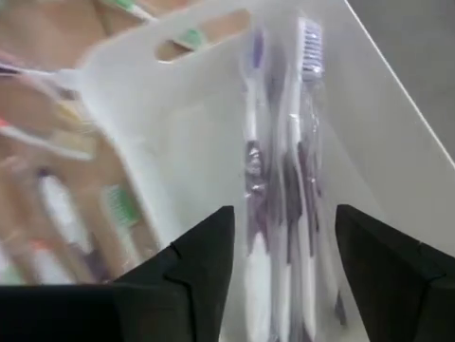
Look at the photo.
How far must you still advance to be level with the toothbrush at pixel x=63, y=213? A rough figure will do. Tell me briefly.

Approx. 8 centimetres.

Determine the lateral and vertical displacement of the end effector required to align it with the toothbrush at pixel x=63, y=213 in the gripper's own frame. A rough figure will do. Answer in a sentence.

You'd move 14 centimetres to the left and 4 centimetres down.

